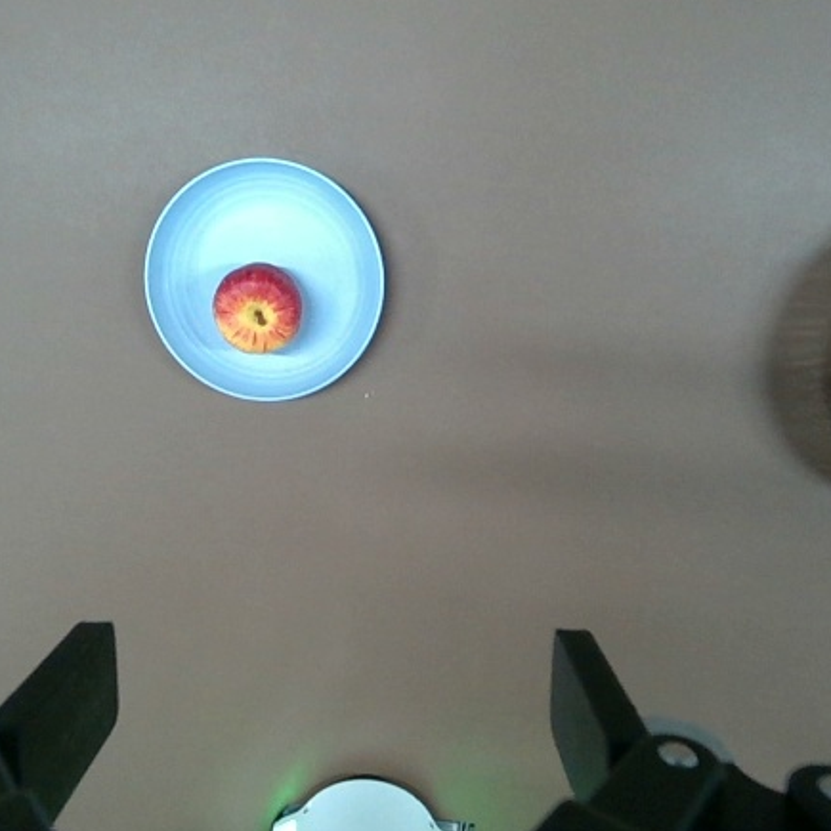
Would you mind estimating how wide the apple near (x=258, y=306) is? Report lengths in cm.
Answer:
The apple near (x=258, y=306): about 6.8 cm.
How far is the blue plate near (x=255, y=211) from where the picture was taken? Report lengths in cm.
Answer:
Looks like 61.7 cm.
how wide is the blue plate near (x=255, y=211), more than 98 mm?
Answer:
Yes.
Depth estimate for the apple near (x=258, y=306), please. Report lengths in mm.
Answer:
Estimated at 577 mm.
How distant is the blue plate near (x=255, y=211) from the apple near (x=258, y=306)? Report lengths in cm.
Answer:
Close to 9.4 cm.
